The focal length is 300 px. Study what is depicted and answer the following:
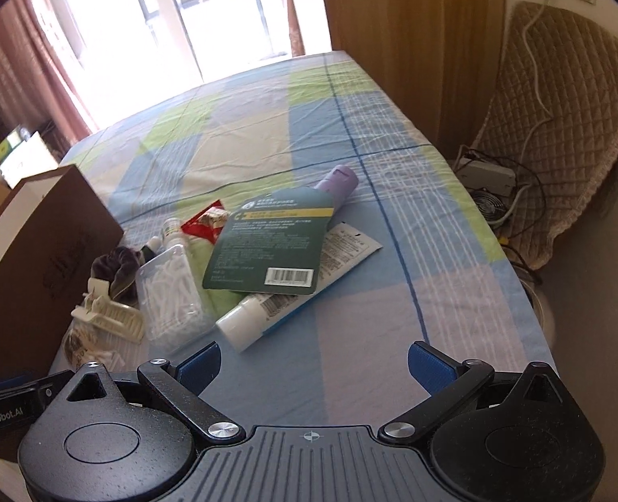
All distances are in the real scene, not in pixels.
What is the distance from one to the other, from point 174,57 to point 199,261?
5.903ft

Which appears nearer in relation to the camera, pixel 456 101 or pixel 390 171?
pixel 390 171

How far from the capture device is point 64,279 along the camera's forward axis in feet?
0.826

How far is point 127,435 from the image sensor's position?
1.81 inches

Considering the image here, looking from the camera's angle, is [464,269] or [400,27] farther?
[400,27]

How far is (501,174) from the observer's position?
636mm

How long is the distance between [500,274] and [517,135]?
0.622 meters

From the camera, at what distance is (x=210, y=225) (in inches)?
10.64

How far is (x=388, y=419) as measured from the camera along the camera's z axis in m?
0.164

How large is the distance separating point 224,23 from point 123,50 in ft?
2.179

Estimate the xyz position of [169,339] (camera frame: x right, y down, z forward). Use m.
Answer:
(-0.109, 0.067, 0.208)

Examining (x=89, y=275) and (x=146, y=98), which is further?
(x=146, y=98)

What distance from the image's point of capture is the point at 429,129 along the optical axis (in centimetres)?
82.1

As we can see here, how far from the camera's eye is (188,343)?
0.220 meters

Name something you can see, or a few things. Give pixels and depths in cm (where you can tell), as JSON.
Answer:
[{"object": "padded chair", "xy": [553, 126]}, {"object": "purple-capped bottle", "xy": [338, 180], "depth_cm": 26.9}, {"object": "white tube", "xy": [272, 315], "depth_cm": 20.4}, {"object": "checked cloth", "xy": [252, 126], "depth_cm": 42.7}]

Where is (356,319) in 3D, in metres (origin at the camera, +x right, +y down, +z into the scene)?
(0.035, 0.050, 0.213)

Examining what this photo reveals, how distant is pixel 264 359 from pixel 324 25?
76.4 centimetres

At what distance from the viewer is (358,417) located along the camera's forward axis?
169 mm
